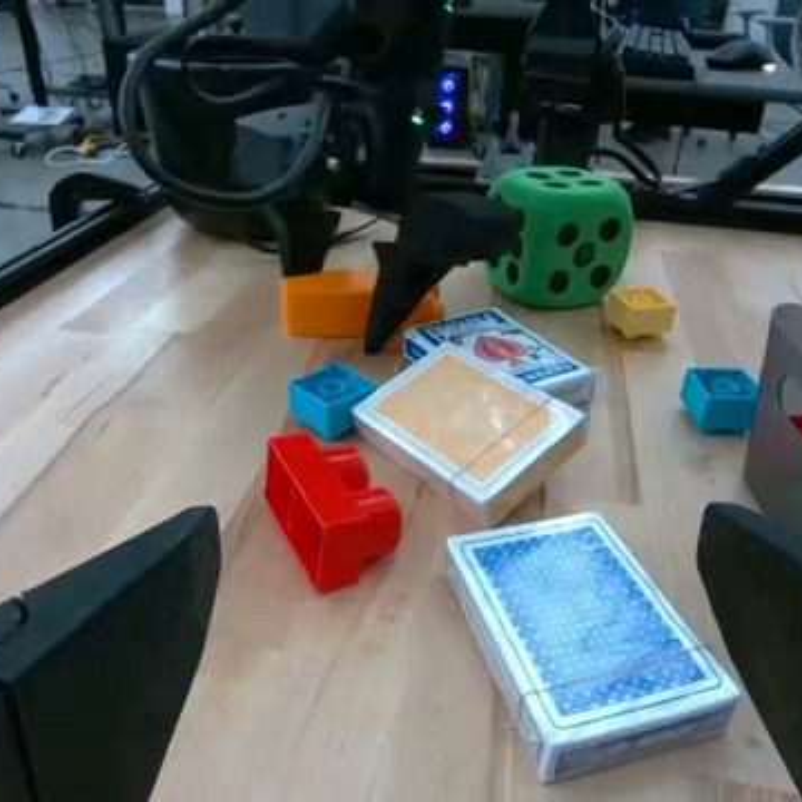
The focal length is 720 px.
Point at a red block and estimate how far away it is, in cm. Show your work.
Pixel: (337, 513)
Opposite edges: (281, 529), (368, 479)
Size in pixels = √((368 − 281)² + (529 − 479)²) = 100 px
True size ≈ 4.2 cm
Depth = focal length × true size / size in pixels = 720 × 4.2 / 100 = 30.2 cm
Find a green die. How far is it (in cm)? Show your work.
Pixel: (560, 268)
Opposite edges: (560, 168), (560, 306)
Size in pixels = 306 − 168 = 138 px
True size ≈ 9.5 cm
Depth = focal length × true size / size in pixels = 720 × 9.5 / 138 = 49.6 cm
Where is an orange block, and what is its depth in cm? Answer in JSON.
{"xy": [328, 297], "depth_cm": 44.9}
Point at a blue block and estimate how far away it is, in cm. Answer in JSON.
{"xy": [328, 390], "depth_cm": 36.9}
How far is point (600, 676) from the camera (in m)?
0.230
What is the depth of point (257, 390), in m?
0.406
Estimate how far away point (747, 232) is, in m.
0.663
